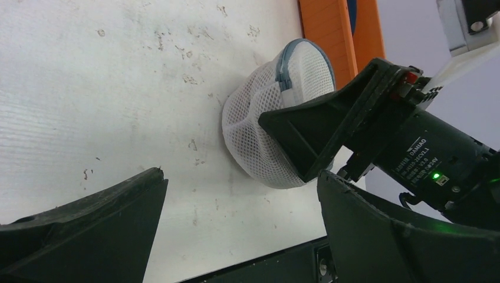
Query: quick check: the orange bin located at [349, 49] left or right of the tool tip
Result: Right.
